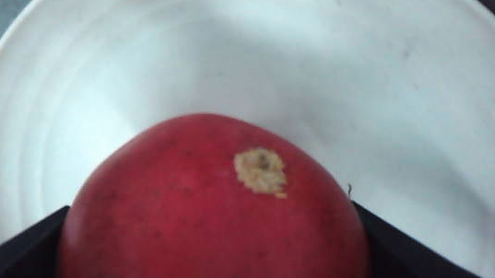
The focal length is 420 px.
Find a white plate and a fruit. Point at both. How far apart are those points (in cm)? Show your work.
White plate: at (307, 31), depth: about 12.7 cm
Fruit: at (211, 232), depth: about 7.6 cm
Difference across the image: about 5.6 cm
Depth difference = 12.7 - 7.6 = 5.1 cm
Distance = sqrt(difference across the image^2 + depth difference^2) = sqrt(5.6^2 + 5.1^2) = 7.6 cm
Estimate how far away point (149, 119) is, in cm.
15.1
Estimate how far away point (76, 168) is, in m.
0.159
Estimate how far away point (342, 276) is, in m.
0.081
